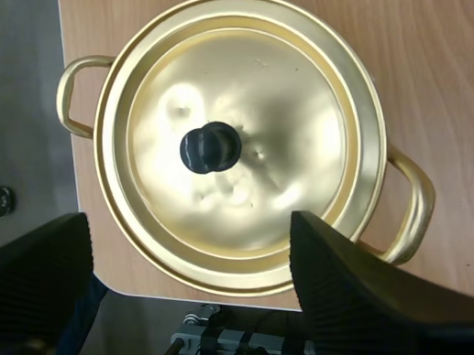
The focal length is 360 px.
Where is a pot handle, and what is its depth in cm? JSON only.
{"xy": [78, 128], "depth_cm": 21.8}
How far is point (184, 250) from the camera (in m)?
0.21
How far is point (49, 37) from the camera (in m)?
1.22
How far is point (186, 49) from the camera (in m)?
0.21
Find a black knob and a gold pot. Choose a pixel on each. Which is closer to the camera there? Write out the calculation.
Black knob: pixel (210, 148), depth ≈ 16.8 cm
Gold pot: pixel (238, 116), depth ≈ 19.7 cm
Depths: 16.8 < 19.7
Closer to the camera: black knob
